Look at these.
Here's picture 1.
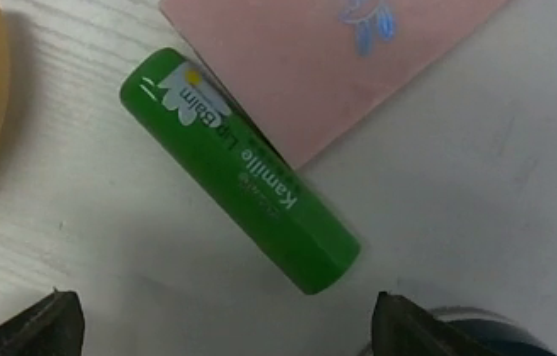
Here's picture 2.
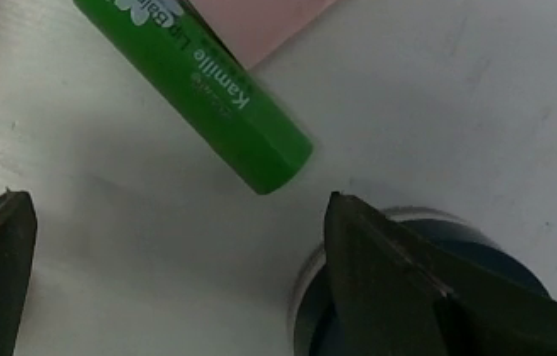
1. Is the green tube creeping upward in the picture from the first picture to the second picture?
yes
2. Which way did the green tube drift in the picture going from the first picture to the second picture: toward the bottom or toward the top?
toward the top
